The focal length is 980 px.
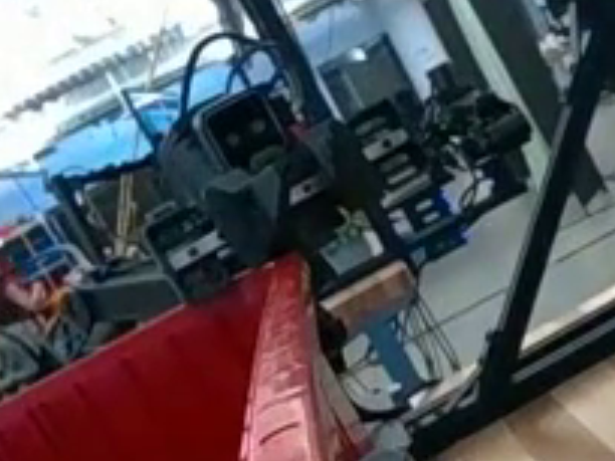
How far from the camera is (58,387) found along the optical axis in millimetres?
636

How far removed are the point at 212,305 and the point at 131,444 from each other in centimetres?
10.1

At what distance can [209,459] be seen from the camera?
2.091 ft

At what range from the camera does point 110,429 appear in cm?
63.7

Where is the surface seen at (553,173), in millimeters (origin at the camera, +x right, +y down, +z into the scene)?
(194, -46, 762)

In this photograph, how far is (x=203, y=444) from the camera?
637 mm

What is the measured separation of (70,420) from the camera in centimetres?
63.6

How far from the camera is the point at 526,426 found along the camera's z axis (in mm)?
725

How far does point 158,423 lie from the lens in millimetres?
637

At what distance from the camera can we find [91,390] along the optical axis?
0.636 meters

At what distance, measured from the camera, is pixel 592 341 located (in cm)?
77.3

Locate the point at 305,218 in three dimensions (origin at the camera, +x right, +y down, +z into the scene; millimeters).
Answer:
(1, -7, 625)

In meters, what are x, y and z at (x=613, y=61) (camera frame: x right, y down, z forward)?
(0.240, -0.134, 0.756)
